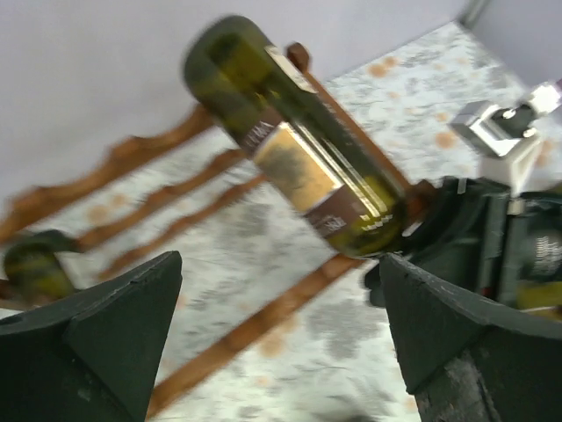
Query: Edge to edge, how wide is the bottle at (264, 103)?
[A] 0.04 m [B] 0.07 m [C] 0.03 m
Result: B
Query: How long is the bottle at (264, 103) from one end to the other?
[A] 0.10 m [B] 0.05 m [C] 0.21 m [D] 0.02 m
Result: C
Query: What is the depth value of the bottle at (264, 103)?
[A] 0.24 m [B] 0.06 m [C] 0.15 m [D] 0.09 m
Result: A
